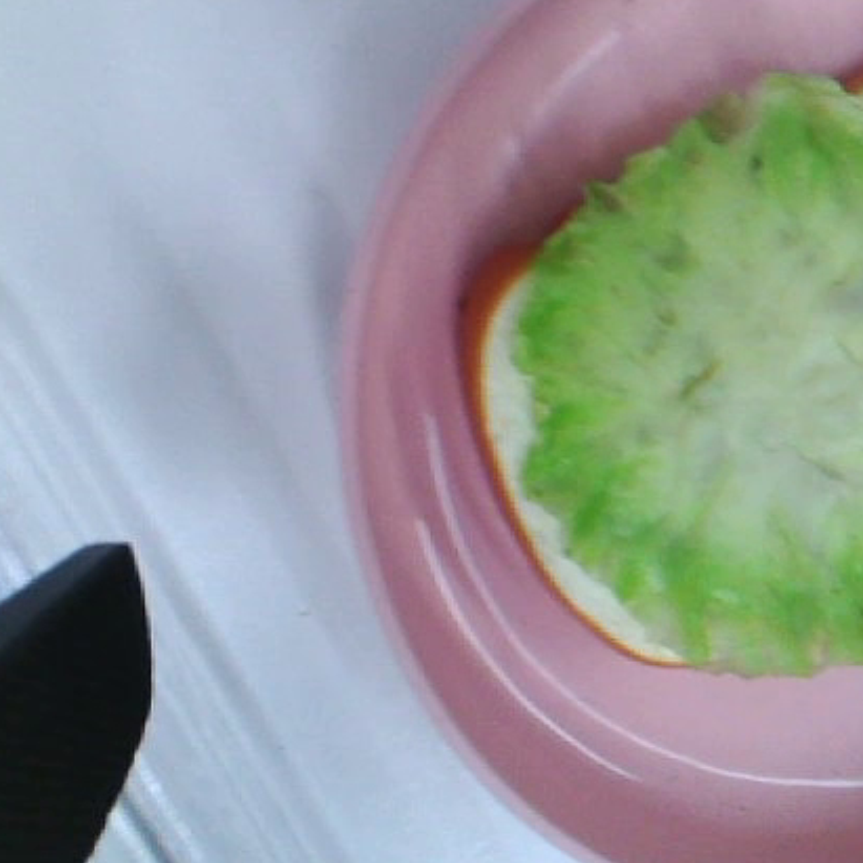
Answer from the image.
Operator: In this picture, the plate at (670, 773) is left of the gripper or right?
Robot: Right
Operator: How far forward is the plate, measured from the fingertips along where the gripper points?
Robot: 8.3 centimeters
Operator: Tell me whether the plate is above or below the gripper axis in the wrist view, and how far.
Robot: 10.4 centimeters down
